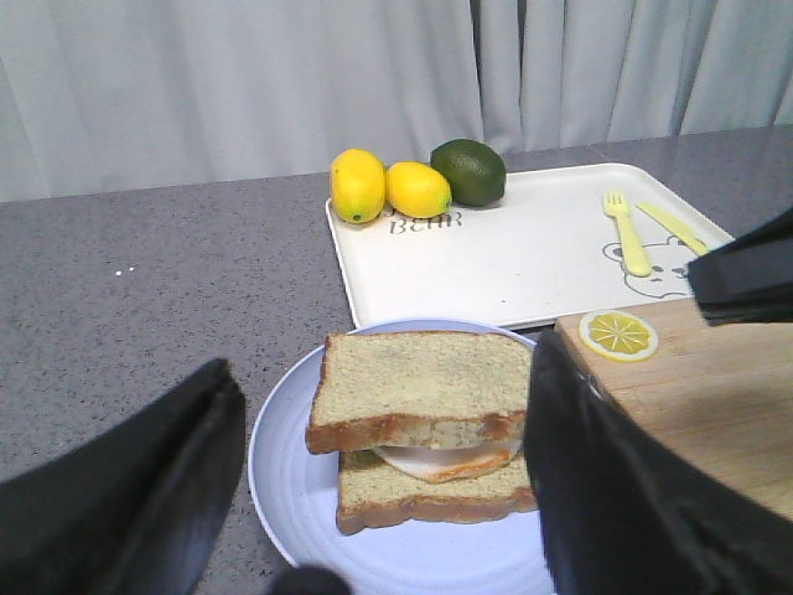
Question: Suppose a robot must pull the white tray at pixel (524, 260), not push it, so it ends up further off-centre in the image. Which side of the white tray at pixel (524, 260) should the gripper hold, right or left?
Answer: Right.

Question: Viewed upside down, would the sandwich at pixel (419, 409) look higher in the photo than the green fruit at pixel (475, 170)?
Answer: Yes.

